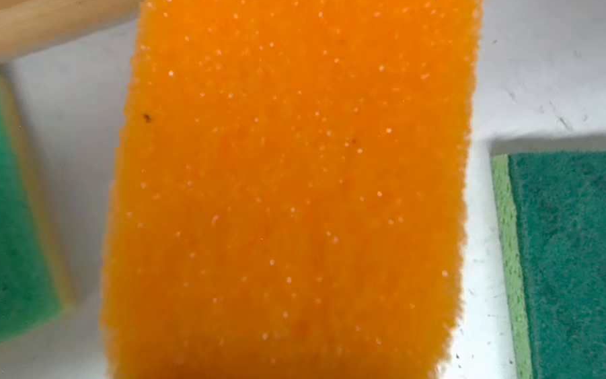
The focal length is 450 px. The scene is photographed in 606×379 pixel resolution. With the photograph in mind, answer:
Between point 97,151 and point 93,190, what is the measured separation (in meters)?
0.018

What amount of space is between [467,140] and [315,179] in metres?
0.031

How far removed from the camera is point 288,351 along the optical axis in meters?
0.083

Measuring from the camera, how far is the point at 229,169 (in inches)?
3.27

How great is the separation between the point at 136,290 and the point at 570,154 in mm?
210

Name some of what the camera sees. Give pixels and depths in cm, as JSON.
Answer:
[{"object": "orange sponge", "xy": [294, 157], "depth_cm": 8.4}]

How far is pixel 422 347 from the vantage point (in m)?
0.085

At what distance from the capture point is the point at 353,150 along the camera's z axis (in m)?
0.085

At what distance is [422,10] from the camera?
0.088 meters

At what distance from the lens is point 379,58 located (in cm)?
8.6

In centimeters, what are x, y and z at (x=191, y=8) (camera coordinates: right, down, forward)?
(-2.2, -3.3, 8.4)

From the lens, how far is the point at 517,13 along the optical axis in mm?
250

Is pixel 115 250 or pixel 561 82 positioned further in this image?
pixel 561 82

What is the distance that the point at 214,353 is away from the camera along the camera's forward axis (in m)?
0.082

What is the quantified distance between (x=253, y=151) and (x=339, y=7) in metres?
0.031

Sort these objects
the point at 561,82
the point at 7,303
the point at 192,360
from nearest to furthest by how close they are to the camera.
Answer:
the point at 192,360 → the point at 7,303 → the point at 561,82

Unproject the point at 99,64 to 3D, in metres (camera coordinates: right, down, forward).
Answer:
(-0.108, -0.062, 0.227)

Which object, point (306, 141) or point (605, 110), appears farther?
point (605, 110)
